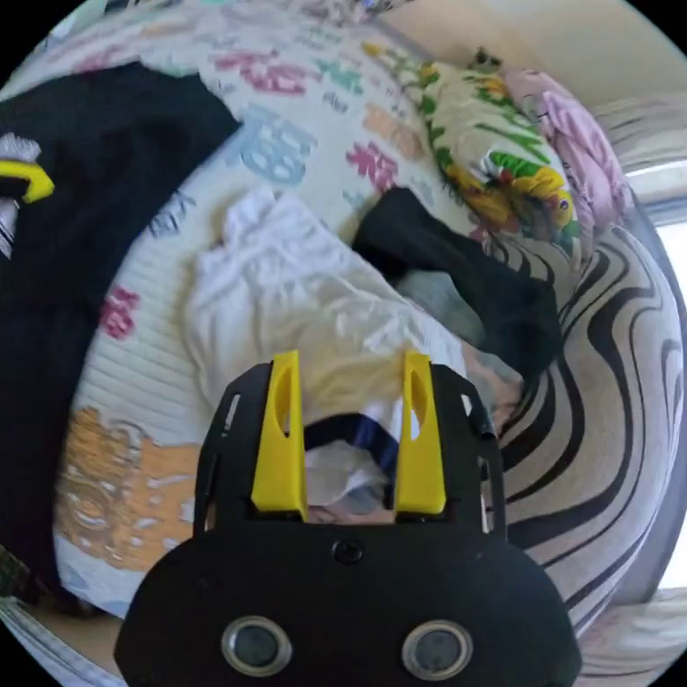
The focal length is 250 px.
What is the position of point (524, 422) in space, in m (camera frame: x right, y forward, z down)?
(0.197, 0.220, 0.084)

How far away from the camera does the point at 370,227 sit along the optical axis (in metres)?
0.31

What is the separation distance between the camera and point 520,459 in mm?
187

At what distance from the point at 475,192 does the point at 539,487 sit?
62.9 centimetres

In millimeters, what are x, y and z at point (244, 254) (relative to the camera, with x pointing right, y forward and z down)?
(-97, 229, -88)

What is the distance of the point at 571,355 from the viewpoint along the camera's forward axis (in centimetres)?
21.9

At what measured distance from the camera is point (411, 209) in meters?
0.37

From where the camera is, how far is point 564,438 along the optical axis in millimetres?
159

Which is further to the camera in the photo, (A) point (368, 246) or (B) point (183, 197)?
(A) point (368, 246)

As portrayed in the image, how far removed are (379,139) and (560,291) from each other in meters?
0.49

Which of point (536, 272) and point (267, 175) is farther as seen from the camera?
point (536, 272)

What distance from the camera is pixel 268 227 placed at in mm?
246

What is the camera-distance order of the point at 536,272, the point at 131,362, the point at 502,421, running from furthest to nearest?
the point at 536,272 → the point at 502,421 → the point at 131,362

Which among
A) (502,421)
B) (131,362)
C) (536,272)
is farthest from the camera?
(536,272)

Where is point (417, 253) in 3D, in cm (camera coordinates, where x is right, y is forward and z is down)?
(9.6, 31.0, -11.9)

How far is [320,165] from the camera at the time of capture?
31.9 cm

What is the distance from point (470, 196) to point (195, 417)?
27.91 inches

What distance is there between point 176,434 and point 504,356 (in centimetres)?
36.8

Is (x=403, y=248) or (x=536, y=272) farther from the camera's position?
(x=536, y=272)

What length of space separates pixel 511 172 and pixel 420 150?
0.724 feet

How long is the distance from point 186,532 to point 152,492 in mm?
53

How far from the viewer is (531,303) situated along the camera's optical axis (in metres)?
0.28

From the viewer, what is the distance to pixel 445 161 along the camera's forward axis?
0.48m
